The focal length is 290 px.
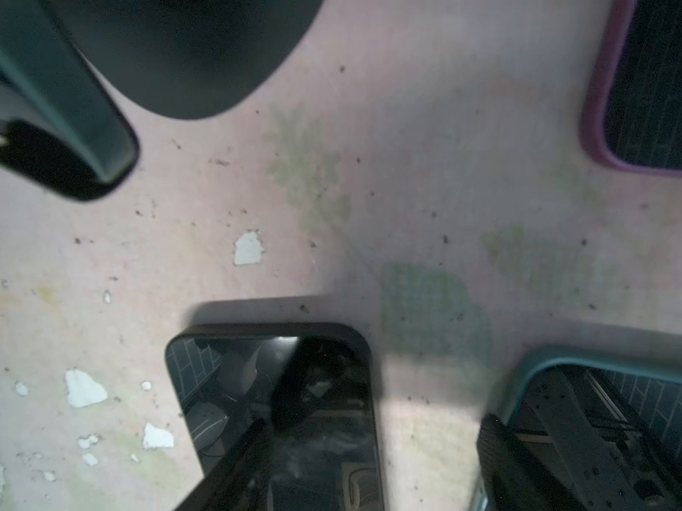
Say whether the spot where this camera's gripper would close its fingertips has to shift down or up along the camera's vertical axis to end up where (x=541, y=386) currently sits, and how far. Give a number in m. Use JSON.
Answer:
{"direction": "up", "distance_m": 0.018}

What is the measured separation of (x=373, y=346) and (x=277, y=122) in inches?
2.80

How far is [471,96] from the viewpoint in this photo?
0.072 meters

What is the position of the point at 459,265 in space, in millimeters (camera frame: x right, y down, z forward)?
(36, 3, 83)

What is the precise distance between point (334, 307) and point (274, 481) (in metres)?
0.069

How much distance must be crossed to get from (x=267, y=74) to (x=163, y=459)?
0.495 ft

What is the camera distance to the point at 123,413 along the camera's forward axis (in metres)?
0.130

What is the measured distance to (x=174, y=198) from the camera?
0.098 meters

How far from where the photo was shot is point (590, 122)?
0.208 ft

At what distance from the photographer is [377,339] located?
0.095m

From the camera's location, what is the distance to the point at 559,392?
3.02 inches

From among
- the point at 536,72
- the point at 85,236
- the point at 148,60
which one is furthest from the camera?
the point at 85,236

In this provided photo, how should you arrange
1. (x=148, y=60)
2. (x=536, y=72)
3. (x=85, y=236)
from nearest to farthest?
(x=536, y=72) < (x=148, y=60) < (x=85, y=236)

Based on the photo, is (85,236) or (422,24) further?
(85,236)

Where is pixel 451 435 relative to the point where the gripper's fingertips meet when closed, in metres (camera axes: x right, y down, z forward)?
(0.031, 0.007, 0.006)

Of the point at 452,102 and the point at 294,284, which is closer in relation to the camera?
the point at 452,102

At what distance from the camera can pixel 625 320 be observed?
0.076 m

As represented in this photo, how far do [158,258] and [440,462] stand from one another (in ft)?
0.401

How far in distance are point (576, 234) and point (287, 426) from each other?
0.107 meters

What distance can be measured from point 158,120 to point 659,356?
164mm

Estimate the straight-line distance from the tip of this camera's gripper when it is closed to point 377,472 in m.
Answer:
0.022

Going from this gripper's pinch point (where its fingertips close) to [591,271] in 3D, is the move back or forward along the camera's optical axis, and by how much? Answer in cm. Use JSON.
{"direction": "back", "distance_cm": 1.7}

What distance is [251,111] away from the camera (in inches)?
3.38

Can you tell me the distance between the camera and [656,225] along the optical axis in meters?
0.069

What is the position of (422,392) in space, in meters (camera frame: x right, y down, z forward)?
(0.029, 0.045, 0.096)

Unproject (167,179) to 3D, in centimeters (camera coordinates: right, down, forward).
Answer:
(-5.3, -2.2, 9.7)

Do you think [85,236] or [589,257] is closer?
[589,257]
